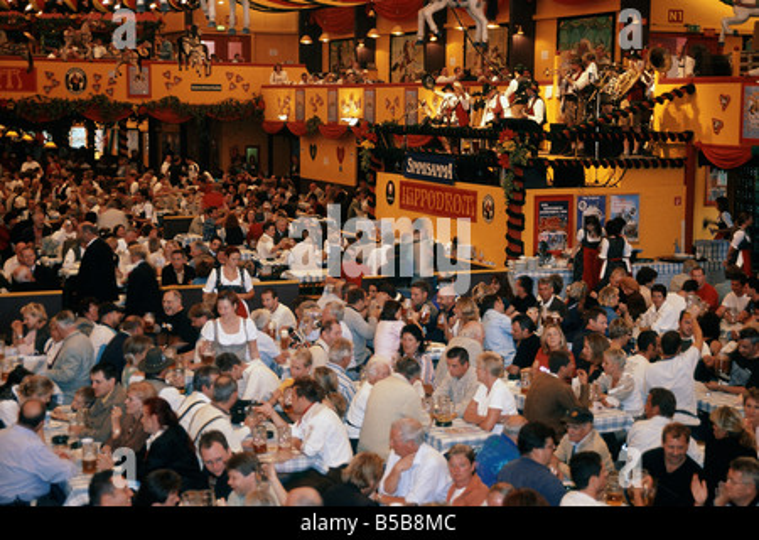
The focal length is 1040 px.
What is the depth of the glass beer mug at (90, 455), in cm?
575.8
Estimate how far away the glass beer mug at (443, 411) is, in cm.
671.1
